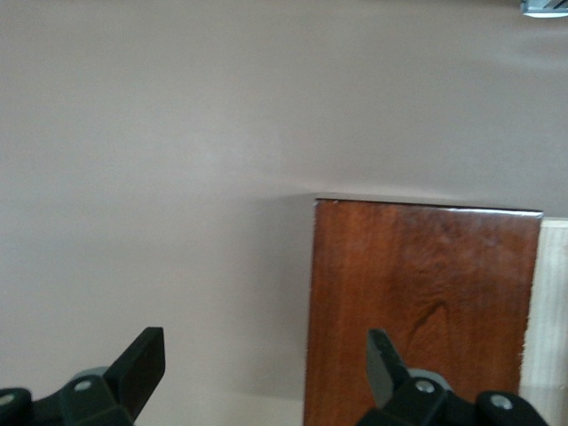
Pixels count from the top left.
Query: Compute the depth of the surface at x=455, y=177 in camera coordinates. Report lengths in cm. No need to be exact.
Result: 59cm
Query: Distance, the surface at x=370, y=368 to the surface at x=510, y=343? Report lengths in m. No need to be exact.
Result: 0.36m
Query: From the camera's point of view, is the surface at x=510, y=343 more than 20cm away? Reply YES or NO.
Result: YES
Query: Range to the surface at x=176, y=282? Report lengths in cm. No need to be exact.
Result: 68cm
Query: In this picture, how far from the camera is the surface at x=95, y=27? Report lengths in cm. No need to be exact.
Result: 65cm
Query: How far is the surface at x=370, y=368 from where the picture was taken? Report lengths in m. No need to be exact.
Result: 0.14m
